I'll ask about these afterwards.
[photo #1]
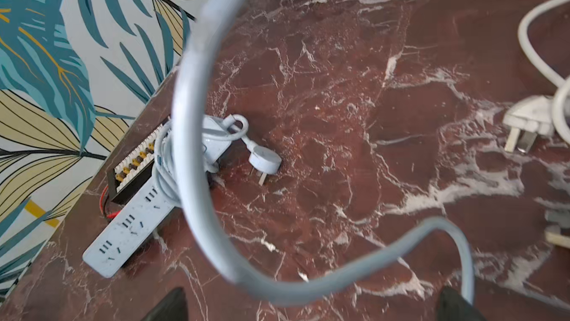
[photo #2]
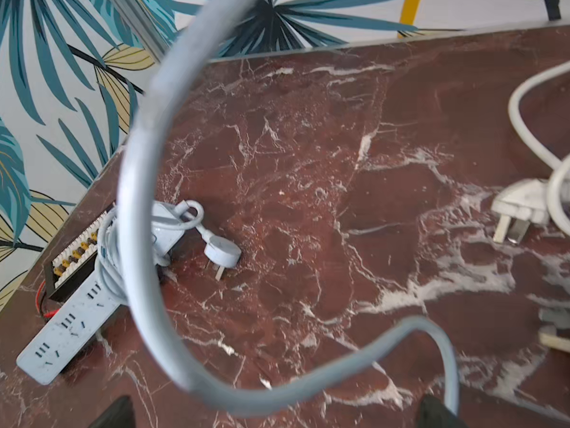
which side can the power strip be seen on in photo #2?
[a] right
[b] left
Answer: b
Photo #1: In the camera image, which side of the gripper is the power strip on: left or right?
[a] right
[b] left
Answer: b
